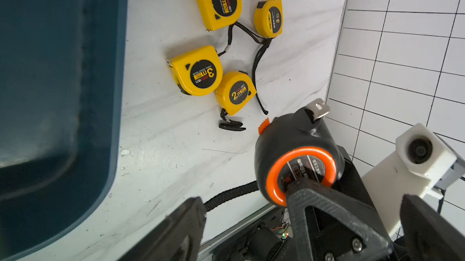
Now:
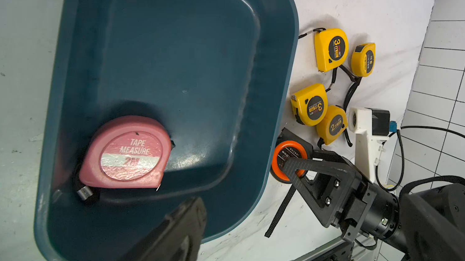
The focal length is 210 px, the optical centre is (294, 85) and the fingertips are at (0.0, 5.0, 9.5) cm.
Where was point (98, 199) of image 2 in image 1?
out of view
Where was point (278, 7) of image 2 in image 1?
out of view
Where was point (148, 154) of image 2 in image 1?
out of view
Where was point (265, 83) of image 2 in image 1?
[100, 42]
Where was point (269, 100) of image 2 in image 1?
[104, 64]
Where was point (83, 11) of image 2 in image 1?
out of view
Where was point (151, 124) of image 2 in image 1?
out of view
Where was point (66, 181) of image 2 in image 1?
out of view
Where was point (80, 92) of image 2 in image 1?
out of view
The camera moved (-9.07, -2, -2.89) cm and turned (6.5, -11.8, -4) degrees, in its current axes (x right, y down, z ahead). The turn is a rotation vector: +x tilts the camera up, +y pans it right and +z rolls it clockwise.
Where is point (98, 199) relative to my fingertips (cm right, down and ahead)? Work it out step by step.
In image 1: out of view, so can't triangulate
Depth by eye ≈ 18.3 cm
Right of the camera ≈ -17.2 cm
Down from the camera ≈ 9.3 cm
From the fingertips = (right, down, depth) - fingertips = (-17.2, 9.3, 18.3) - (0.0, 5.0, 9.5) = (-17.2, 4.3, 8.8) cm
Between the fingers? no
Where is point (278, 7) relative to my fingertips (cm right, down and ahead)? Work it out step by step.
In image 1: out of view, so can't triangulate
Depth by eye ≈ 22.0 cm
Right of the camera ≈ -1.7 cm
Down from the camera ≈ -7.7 cm
From the fingertips = (right, down, depth) - fingertips = (-1.7, -7.7, 22.0) - (0.0, 5.0, 9.5) = (-1.7, -12.7, 12.5) cm
Between the fingers? no
